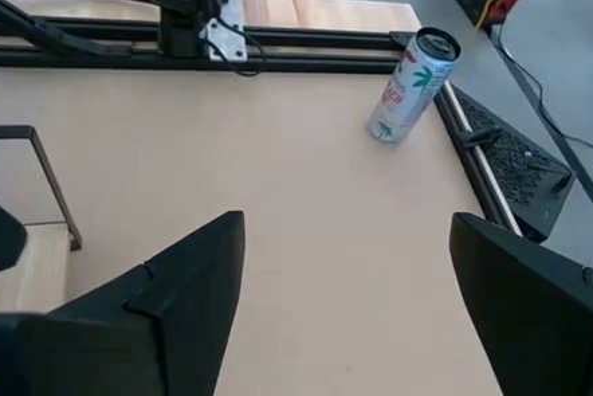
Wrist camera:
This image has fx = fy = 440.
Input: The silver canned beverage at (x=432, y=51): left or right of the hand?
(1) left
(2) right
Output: (2) right
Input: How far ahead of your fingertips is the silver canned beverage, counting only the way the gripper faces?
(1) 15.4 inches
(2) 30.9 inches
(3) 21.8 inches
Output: (1) 15.4 inches
